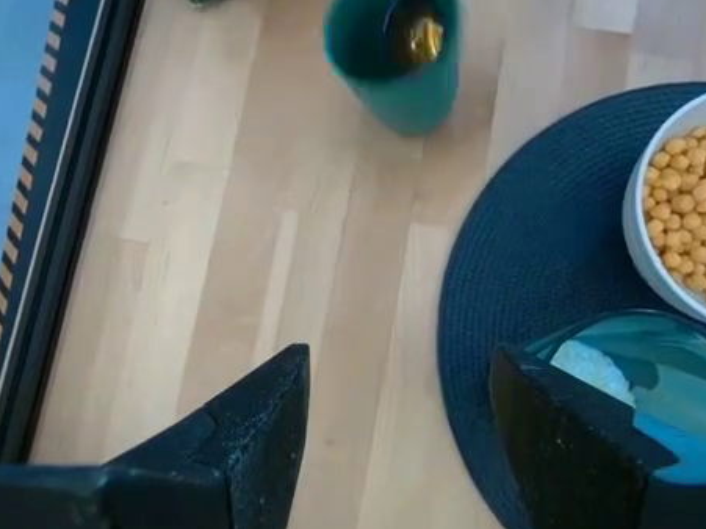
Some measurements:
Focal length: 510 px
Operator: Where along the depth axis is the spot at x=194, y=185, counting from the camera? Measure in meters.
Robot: 0.382 m
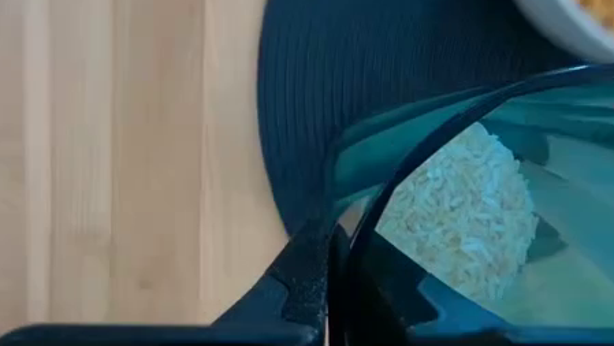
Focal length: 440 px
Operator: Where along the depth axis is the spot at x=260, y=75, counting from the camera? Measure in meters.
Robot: 0.225 m
